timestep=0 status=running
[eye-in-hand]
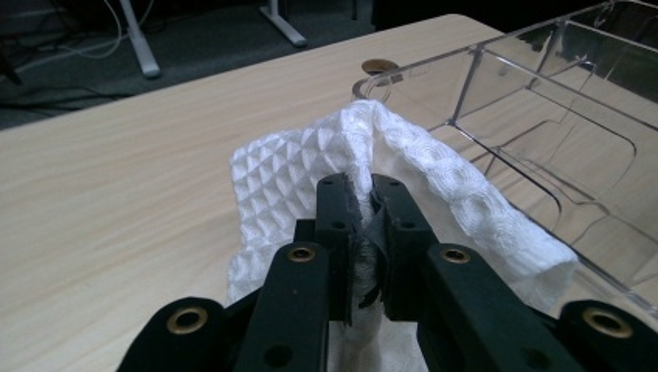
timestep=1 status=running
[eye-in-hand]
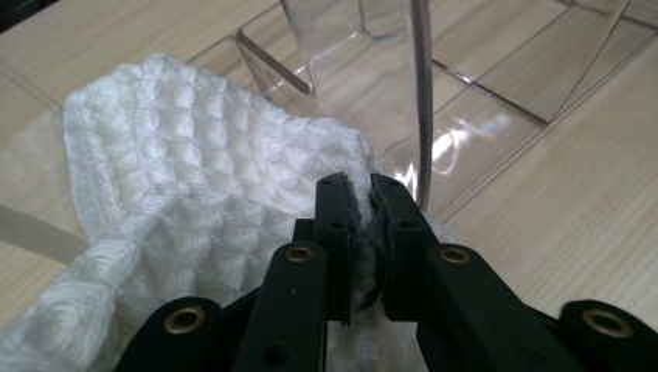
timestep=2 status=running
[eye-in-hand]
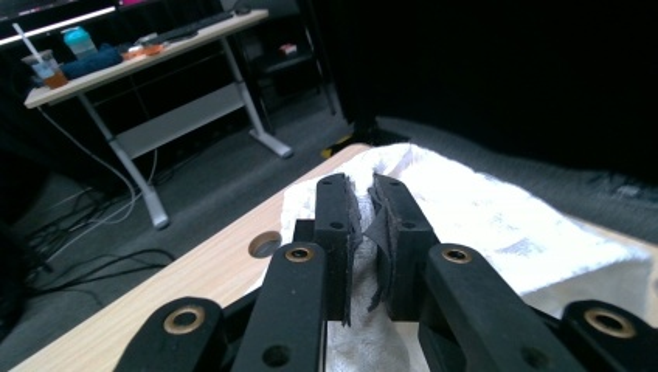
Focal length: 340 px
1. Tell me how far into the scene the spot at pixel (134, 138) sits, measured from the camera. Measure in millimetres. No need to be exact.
1776mm
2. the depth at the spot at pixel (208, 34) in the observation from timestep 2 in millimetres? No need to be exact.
1553mm
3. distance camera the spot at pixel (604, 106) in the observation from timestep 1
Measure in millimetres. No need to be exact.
149mm
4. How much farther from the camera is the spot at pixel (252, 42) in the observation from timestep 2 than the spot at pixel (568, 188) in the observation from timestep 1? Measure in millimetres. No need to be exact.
2041mm
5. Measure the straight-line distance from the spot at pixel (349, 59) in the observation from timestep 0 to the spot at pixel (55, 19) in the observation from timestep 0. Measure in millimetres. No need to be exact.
2011mm
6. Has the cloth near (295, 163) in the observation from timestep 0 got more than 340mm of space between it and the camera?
nope
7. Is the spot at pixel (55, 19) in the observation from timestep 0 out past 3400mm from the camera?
nope
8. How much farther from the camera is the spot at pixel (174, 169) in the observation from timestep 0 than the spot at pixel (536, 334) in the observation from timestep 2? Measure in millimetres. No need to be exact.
240mm
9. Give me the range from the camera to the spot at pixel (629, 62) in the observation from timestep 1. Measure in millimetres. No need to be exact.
157mm
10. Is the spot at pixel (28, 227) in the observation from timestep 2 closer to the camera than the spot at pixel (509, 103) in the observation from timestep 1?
nope
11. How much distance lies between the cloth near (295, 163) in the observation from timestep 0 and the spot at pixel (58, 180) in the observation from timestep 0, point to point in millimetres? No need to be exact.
248mm
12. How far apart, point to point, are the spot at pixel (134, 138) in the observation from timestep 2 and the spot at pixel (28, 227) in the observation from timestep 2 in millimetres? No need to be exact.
801mm
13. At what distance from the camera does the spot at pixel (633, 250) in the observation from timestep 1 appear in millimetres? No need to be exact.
120mm
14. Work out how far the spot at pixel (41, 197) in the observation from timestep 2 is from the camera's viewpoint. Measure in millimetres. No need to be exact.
1862mm
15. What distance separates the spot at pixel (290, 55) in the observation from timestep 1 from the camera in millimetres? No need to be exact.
212mm
